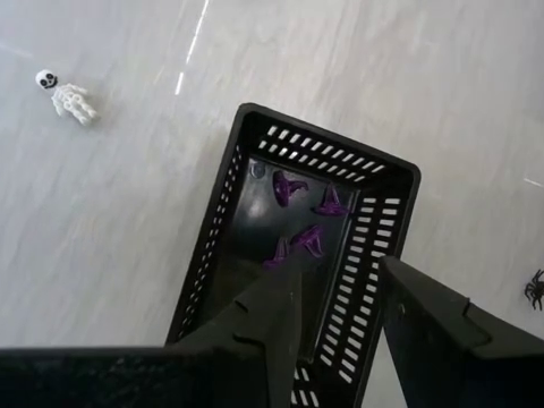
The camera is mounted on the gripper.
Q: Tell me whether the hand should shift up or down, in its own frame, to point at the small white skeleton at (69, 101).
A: up
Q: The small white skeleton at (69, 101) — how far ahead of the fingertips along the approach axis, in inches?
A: 4.5 in
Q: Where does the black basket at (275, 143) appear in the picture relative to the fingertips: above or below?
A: above
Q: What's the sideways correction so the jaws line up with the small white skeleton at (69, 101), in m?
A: 0.145 m left
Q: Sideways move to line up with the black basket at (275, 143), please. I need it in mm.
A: 30 mm left
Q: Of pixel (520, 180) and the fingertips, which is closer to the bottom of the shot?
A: the fingertips
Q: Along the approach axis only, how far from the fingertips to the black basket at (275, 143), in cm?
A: 12.3 cm
